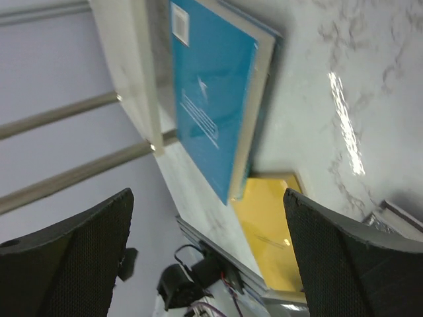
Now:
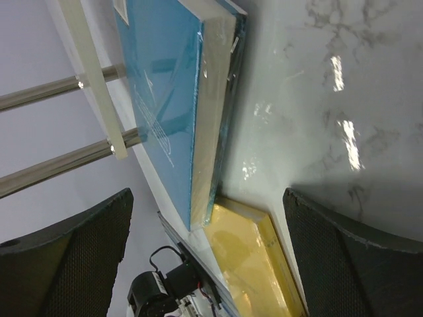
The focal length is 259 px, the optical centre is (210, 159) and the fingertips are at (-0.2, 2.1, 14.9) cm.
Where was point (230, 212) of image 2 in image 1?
[261, 182]
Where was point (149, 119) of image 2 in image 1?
[196, 115]
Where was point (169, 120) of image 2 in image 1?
[218, 113]
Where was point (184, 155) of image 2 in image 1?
[230, 140]
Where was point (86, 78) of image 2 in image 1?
[132, 89]
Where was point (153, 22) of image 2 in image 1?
[212, 45]
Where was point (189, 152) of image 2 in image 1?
[234, 138]
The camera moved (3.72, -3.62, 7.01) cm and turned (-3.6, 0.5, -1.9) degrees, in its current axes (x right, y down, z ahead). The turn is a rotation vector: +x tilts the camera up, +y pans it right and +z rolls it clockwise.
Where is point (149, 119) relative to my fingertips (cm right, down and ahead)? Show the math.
Same point in image 1: (196, 115)
Lens distortion: small
With the camera's turn undone = (196, 115) rotated by (3.6, -0.5, 1.9) degrees = (195, 98)
Parallax in x = 195 − 149 = 46 px
Pixels from centre = 195 − 210 = -15 px
Depth = (focal length × move right − pixels from centre × move ahead) ÷ parallax = (259 × 3.72 − (-15) × 7.01) ÷ 46 = (963.48 − (-105.15)) ÷ 46 = 1068.63 ÷ 46 = 23.2 cm
Right of the camera = (x − centre x) × depth ÷ focal length = (149 − 210) × 23.2 ÷ 259 = -5.5 cm
Down from the camera = (y − centre y) × depth ÷ focal length = (119 − 159) × 23.2 ÷ 259 = -3.6 cm
Offset = (right, down, depth) − fingertips = (-5.5, -3.6, 23.2) − (-0.2, 2.1, 14.9) = (-5.3, -5.7, 8.3) cm
Would the fingertips close on that exact spot? no
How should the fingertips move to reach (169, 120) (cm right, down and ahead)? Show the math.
Same point in image 1: (218, 113)
Lens distortion: small
With the camera's turn undone = (218, 113) rotated by (3.6, -0.5, 1.9) degrees = (218, 96)
Parallax in x = 218 − 169 = 49 px
Pixels from centre = 218 − 210 = 8 px
Depth = (focal length × move right − pixels from centre × move ahead) ÷ parallax = (259 × 3.72 − 8 × 7.01) ÷ 49 = (963.48 − 56.08) ÷ 49 = 907.4 ÷ 49 = 18.5 cm
Right of the camera = (x − centre x) × depth ÷ focal length = (169 − 210) × 18.5 ÷ 259 = -2.9 cm
Down from the camera = (y − centre y) × depth ÷ focal length = (120 − 159) × 18.5 ÷ 259 = -2.8 cm
Offset = (right, down, depth) − fingertips = (-2.9, -2.8, 18.5) − (-0.2, 2.1, 14.9) = (-2.7, -4.9, 3.6) cm
Would the fingertips close on that exact spot? no
